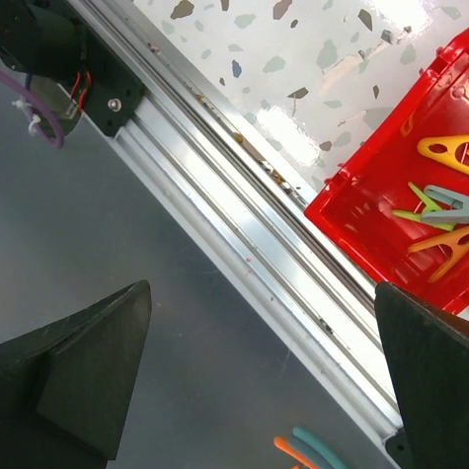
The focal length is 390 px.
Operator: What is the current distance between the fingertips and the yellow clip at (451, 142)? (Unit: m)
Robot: approx. 0.212 m
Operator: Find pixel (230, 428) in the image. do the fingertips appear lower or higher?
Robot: higher
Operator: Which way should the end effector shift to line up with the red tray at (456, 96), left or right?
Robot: right
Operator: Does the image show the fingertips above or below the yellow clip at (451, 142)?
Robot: below
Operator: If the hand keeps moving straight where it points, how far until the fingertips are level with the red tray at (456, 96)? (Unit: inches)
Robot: approx. 7.2 in
